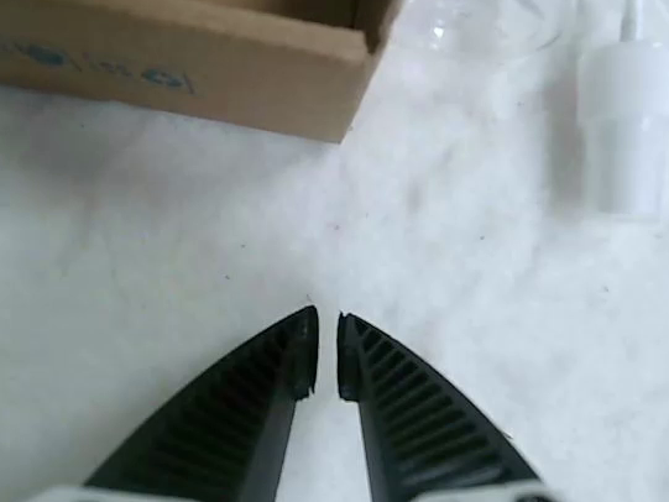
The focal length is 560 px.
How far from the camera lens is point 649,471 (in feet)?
0.479

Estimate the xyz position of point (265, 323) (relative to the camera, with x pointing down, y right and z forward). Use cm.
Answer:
(1.9, -1.8, 14.3)

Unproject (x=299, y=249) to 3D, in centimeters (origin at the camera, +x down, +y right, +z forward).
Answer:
(0.0, -0.9, 14.5)

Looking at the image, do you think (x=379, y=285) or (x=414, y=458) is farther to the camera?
(x=379, y=285)

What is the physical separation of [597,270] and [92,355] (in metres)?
0.133

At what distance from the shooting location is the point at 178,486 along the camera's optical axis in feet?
0.274

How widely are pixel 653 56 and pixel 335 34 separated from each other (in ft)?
0.269

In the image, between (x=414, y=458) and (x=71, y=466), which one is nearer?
(x=414, y=458)

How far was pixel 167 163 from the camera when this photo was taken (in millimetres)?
144

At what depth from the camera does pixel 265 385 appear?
0.109 metres

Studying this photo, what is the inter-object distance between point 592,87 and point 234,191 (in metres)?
0.093

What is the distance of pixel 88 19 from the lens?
97 millimetres

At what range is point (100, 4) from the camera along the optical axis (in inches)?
3.62

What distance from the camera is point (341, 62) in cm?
9.5

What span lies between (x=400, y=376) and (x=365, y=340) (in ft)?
0.051

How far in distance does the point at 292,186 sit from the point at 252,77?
40mm

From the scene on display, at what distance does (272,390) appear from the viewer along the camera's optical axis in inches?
4.21

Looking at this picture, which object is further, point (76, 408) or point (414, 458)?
point (76, 408)

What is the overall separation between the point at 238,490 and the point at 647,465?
0.120 m

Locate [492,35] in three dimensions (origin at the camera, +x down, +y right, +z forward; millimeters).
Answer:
(-58, 43, 151)

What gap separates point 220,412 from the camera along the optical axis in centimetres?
10.1
